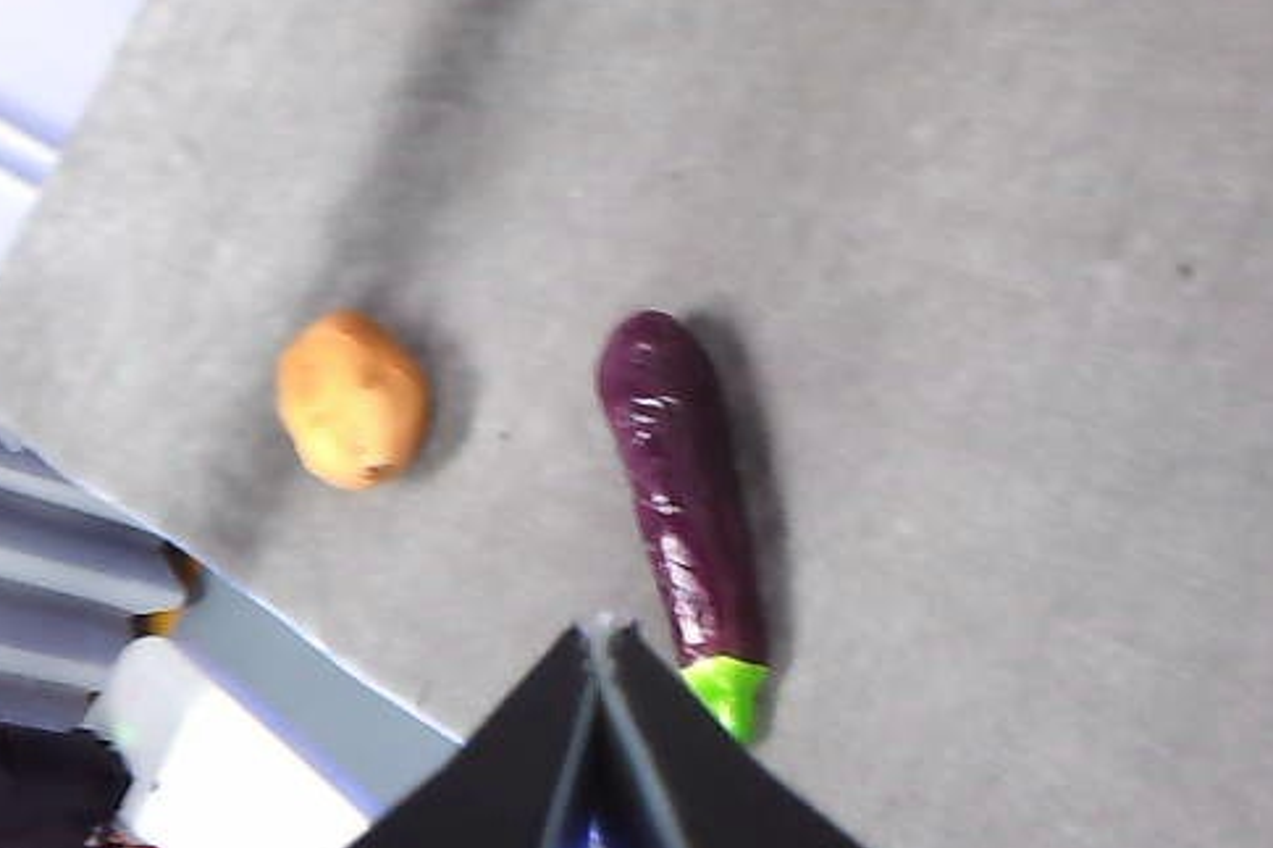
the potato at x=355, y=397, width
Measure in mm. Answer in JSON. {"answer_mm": 64}
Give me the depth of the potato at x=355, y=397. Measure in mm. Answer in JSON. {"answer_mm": 510}
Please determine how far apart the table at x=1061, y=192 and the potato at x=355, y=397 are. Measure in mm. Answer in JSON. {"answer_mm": 292}
